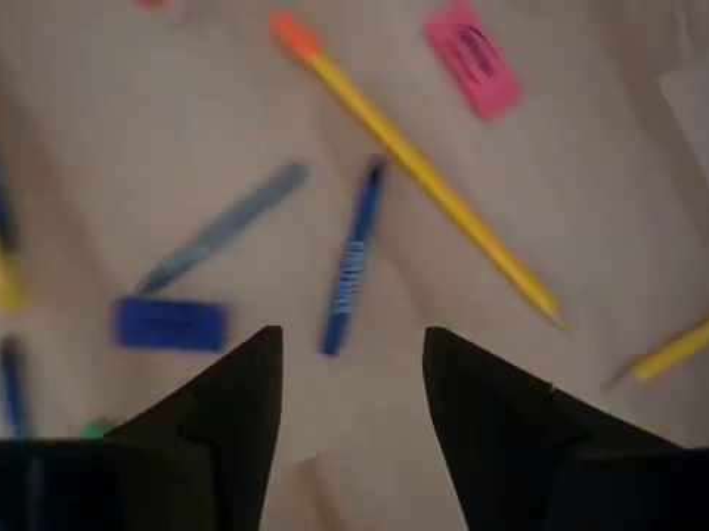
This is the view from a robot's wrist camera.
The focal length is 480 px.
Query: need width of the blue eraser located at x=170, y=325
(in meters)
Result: Roughly 0.020 meters
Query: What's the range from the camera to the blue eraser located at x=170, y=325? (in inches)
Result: Roughly 8.1 inches
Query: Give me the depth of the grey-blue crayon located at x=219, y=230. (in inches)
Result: Roughly 8.1 inches
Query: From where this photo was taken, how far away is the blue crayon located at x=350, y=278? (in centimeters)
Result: Roughly 20.4 centimeters
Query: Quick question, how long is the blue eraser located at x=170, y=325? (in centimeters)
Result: Roughly 4.8 centimeters
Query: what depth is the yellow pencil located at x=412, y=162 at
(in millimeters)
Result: Roughly 204 millimeters
